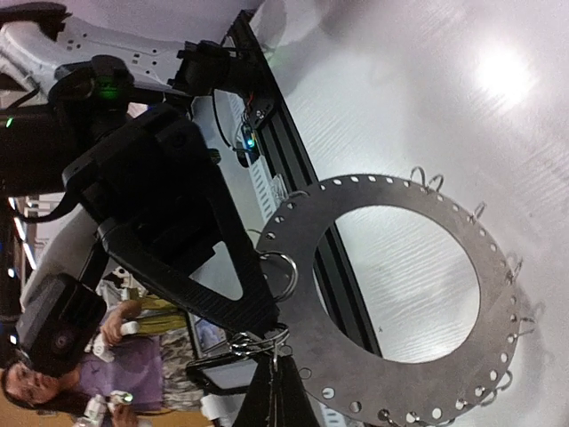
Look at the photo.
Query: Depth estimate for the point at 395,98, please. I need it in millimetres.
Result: Its depth is about 295 mm.
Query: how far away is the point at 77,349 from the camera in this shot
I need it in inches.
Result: The camera is 5.0 in from the point at 77,349.
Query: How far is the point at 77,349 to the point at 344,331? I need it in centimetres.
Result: Somewhere around 29.4 cm.
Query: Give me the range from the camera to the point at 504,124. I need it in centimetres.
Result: 20.4 cm from the camera.
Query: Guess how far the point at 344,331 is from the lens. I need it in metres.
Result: Approximately 0.343 m.
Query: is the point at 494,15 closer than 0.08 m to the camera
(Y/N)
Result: N
